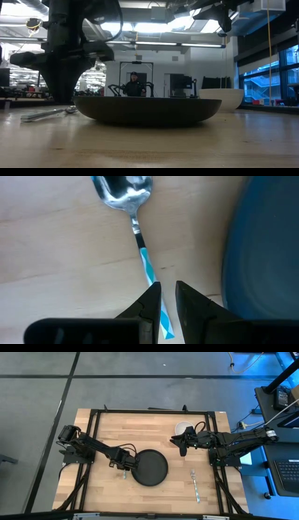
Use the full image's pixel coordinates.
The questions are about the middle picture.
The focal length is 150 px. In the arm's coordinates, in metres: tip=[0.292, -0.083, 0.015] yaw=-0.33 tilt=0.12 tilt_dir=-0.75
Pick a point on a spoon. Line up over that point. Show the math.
Spoon: pixel (141, 241)
Where the gripper would land: (159, 272)
Gap right in the picture ≈ -0.015 m
Gap up in the picture ≈ 0.029 m
Picture right, in the arm's axes = (cos(yaw), sin(yaw)) = (cos(-0.33), sin(-0.33)) = (0.946, -0.324)
Picture up, in the arm's axes = (-sin(yaw), cos(yaw)) = (0.324, 0.946)
Move = gap right × picture right + gap up × picture up = -0.015 × (0.946, -0.324) + 0.029 × (0.324, 0.946) = (-0.005, 0.032) m
New position = tip + move = (0.292, -0.083) + (-0.005, 0.032) = (0.287, -0.051) m
Distance to move = √((-0.005)² + 0.032²) = 0.032 m
Lined up already (within 0.02 m)? 0.032 ≥ 0.02, so no
